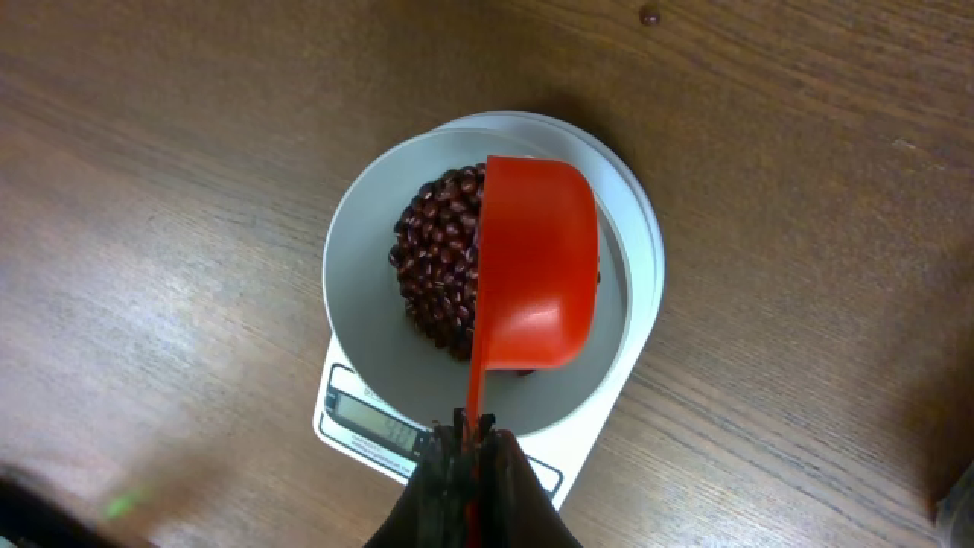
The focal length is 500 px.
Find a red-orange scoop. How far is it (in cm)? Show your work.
Pixel: (539, 229)
Endpoints: (478, 292), (594, 301)
Size in pixels = √((594 − 478)² + (301 − 292)²) = 116 px
Physical size ≈ 2.7 cm
Distance = focal length × physical size / size in pixels = 500 × 2.7 / 116 = 11.6 cm
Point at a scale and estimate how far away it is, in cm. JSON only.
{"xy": [356, 423], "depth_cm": 29.2}
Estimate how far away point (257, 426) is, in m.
0.34
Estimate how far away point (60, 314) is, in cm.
36.3
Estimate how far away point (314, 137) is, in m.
0.28
